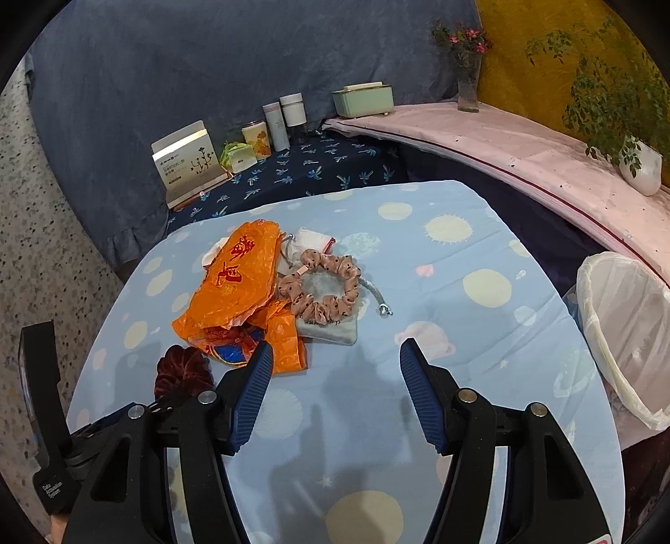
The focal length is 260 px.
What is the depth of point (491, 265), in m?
0.253
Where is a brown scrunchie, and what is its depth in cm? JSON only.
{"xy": [331, 309], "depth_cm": 22.7}
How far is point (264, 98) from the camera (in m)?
0.730
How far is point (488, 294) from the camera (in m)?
0.228
